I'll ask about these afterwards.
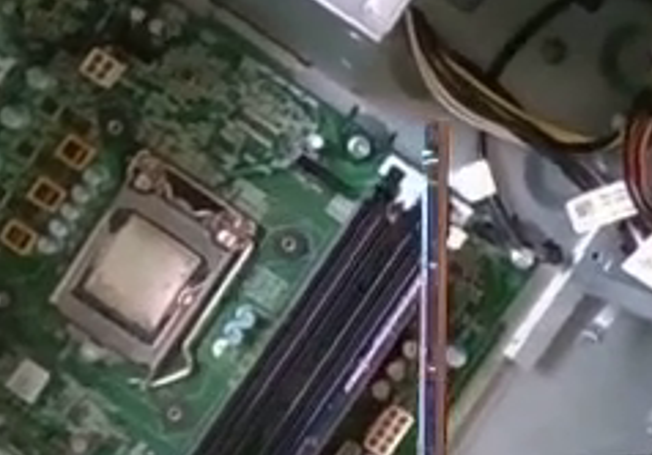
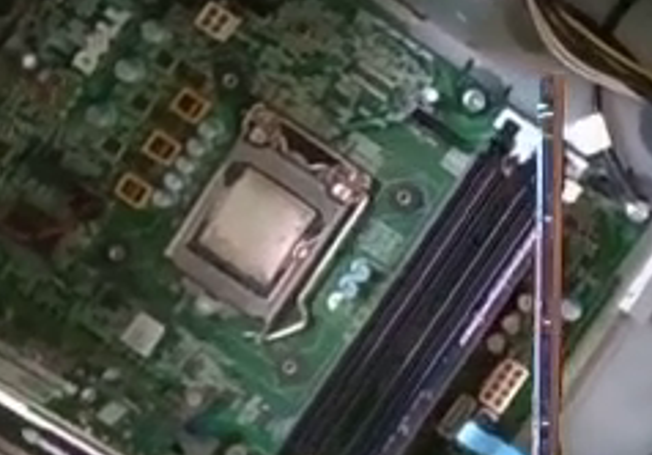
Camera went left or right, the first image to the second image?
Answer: left
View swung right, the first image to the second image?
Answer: no
